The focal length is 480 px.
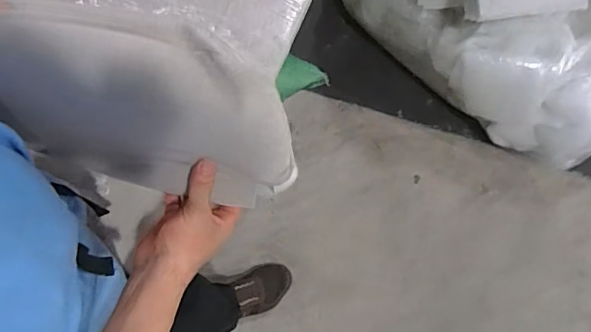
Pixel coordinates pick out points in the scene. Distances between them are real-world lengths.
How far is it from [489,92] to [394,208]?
0.399 m

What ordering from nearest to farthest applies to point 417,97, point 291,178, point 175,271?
1. point 175,271
2. point 291,178
3. point 417,97

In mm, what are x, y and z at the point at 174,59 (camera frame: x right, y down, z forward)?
(-101, -89, 392)

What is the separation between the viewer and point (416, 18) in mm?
1347

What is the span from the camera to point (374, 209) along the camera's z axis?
1.386 m

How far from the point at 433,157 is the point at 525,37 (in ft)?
1.428

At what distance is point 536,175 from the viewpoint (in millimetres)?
1473

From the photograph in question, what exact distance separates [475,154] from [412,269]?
15.93 inches

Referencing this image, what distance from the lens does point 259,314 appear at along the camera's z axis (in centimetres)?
131.7

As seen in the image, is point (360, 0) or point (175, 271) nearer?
point (175, 271)

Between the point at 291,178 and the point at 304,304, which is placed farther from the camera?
the point at 304,304

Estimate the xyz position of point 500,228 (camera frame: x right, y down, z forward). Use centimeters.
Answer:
(57.2, 17.1, 143.6)

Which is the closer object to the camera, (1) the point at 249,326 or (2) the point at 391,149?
(1) the point at 249,326

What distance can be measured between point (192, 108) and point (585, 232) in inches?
55.41

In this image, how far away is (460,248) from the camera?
1.405 metres

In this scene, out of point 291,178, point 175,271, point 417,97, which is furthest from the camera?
point 417,97

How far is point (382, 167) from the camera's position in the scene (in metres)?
1.416

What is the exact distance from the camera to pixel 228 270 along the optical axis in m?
1.364

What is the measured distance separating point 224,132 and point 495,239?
3.946 ft

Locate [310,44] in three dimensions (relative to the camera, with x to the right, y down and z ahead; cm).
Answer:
(4.8, -39.3, 153.5)

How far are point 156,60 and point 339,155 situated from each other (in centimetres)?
111.6

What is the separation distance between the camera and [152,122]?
1.428 feet

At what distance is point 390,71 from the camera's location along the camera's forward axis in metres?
1.552
